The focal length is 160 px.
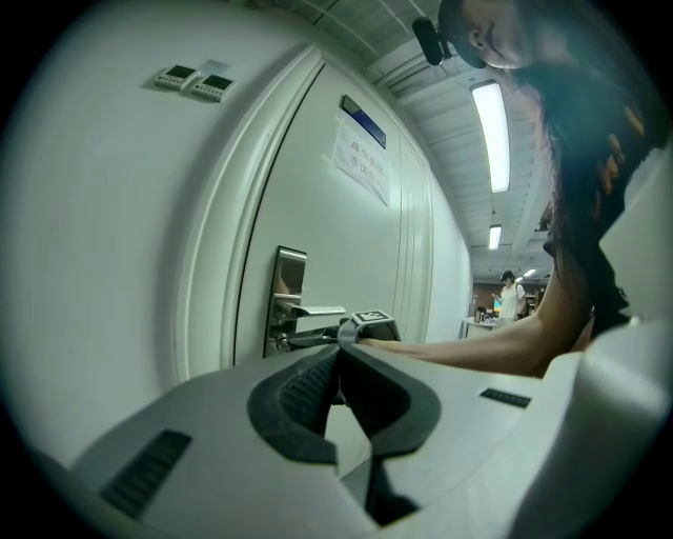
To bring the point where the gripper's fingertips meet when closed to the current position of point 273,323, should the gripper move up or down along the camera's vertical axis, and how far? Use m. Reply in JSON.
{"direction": "down", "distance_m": 0.061}

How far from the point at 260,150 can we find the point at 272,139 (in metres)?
0.054

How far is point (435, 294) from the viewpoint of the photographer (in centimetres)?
109.6

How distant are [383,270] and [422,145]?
127.6 cm

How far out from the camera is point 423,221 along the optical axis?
0.869 meters

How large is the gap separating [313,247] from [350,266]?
134 mm

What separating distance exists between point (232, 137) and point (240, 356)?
43.3 centimetres

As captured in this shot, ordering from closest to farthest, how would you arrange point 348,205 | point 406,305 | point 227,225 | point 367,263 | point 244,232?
point 227,225
point 244,232
point 348,205
point 367,263
point 406,305

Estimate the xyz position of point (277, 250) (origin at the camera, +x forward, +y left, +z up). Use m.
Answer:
(0.320, 0.128, 0.039)

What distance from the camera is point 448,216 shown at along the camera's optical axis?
146.4 centimetres

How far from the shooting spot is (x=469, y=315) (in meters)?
2.894

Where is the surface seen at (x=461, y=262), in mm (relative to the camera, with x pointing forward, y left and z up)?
(2022, -1834, 88)

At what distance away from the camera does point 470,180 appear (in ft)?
4.804

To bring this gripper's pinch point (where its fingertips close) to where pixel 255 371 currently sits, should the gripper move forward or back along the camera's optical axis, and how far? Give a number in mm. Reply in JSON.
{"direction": "back", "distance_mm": 42}

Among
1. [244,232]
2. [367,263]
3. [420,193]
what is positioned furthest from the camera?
[420,193]

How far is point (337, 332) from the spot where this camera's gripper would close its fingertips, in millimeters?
154

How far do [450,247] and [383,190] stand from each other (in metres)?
1.368

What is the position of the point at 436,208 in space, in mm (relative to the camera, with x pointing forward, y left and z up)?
(1151, -821, 496)

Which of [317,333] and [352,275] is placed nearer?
[317,333]

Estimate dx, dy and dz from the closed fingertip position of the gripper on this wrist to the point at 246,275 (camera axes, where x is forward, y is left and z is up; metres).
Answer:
(0.170, 0.183, 0.040)

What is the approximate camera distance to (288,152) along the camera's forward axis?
1.073 feet

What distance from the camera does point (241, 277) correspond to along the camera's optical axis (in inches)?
10.77

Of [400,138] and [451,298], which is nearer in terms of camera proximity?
[400,138]

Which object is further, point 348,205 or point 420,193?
point 420,193

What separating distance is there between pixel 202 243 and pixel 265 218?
13.1cm

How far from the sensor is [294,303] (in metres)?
0.337

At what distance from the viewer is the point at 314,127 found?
372mm
